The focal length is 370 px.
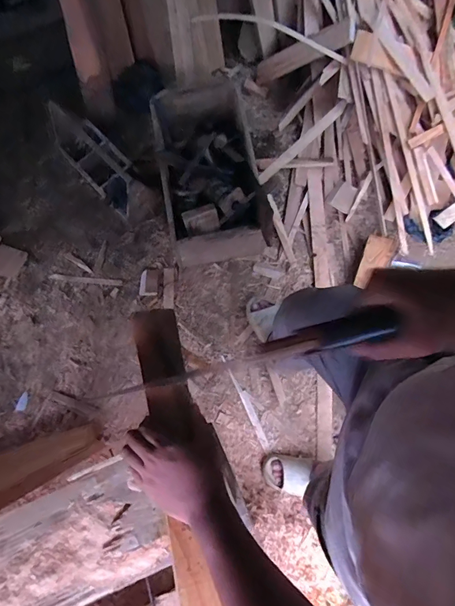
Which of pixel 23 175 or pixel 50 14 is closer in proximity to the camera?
pixel 23 175

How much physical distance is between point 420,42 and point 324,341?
61.98 inches

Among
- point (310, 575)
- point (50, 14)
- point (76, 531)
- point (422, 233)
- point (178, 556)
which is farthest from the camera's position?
point (50, 14)

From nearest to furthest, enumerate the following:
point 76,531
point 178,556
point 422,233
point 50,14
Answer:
point 178,556 → point 76,531 → point 422,233 → point 50,14

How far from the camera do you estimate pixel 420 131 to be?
137.6 cm

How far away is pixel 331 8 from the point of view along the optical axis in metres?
1.492

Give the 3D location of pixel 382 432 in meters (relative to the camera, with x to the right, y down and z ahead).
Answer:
(0.166, 0.139, 0.399)

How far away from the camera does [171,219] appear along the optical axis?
1.273m

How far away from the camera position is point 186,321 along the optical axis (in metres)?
1.326

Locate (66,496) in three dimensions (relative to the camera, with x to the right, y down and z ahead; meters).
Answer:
(-0.241, 0.289, 0.559)

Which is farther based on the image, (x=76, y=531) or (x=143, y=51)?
(x=143, y=51)

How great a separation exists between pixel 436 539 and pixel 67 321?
4.300 ft

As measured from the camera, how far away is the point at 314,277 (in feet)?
4.637

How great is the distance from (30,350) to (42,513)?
88.3 cm

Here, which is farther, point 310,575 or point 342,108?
point 342,108

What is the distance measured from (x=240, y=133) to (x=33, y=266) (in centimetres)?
91.3

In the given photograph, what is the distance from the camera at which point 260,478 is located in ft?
4.019

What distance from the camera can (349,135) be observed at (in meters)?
1.460

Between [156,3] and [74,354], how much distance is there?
52.25 inches

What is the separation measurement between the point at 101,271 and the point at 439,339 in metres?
1.264

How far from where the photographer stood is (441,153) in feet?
4.373

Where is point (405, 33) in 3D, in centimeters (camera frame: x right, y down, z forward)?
(67.0, -101.6, 141.1)

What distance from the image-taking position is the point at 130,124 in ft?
4.566
